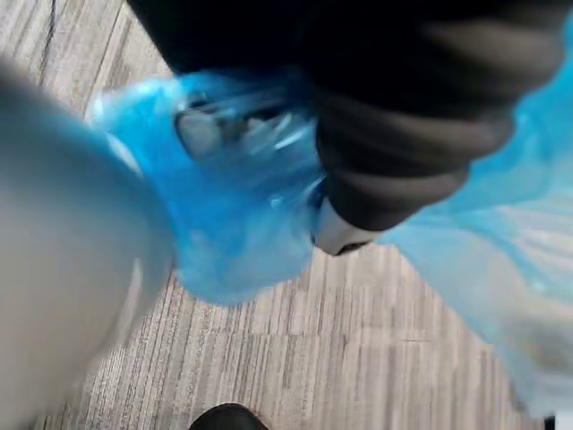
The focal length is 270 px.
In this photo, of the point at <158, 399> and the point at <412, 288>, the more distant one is the point at <412, 288>.
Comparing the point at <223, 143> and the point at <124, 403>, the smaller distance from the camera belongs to the point at <223, 143>.
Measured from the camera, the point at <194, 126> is 0.084 meters away.
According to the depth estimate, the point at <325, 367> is 0.700 meters from the camera.
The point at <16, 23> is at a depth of 0.454 meters.
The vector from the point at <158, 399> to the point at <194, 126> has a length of 0.604 meters.
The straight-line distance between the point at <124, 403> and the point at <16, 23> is 0.691 meters.
